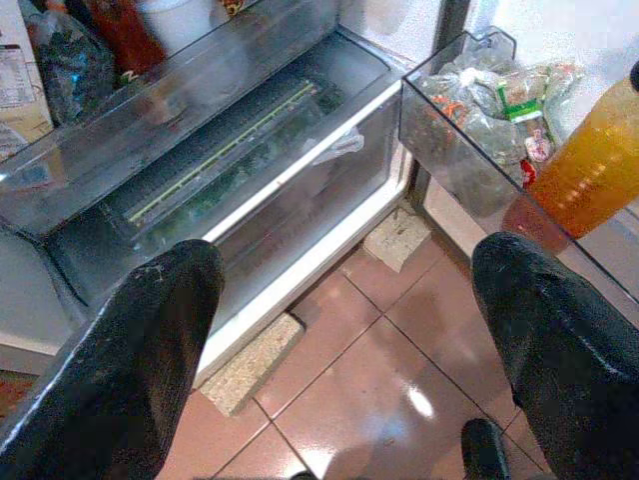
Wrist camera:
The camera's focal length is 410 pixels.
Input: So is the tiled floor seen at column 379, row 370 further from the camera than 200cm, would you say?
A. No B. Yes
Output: A
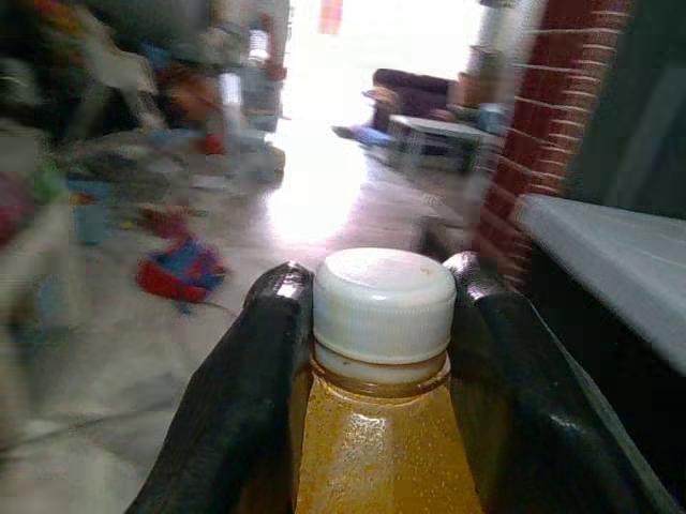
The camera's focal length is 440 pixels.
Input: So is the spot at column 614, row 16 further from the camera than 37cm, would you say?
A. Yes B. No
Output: A
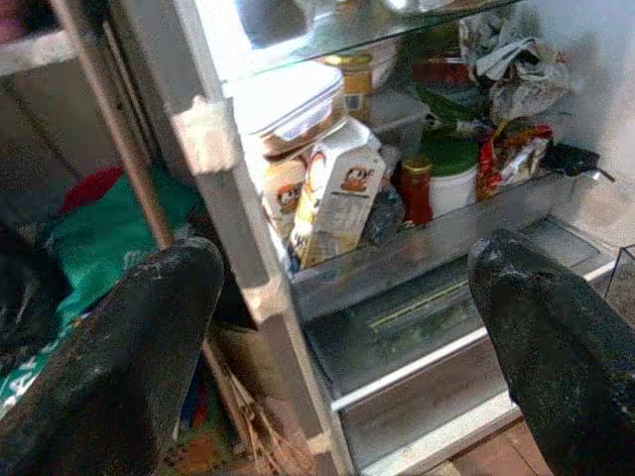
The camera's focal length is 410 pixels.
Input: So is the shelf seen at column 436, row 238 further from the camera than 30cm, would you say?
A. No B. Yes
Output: B
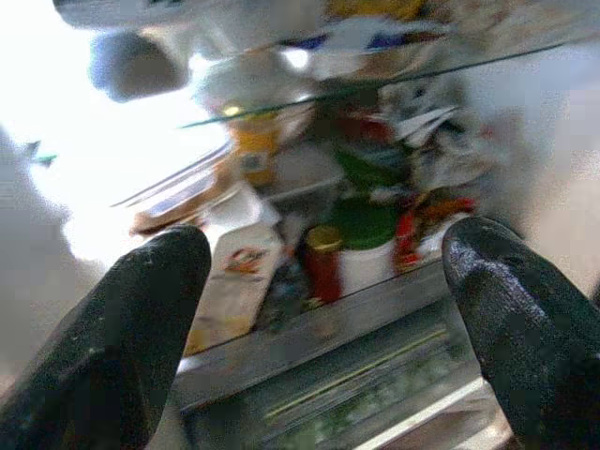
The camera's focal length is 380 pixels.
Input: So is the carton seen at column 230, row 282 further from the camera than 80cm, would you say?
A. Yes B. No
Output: B
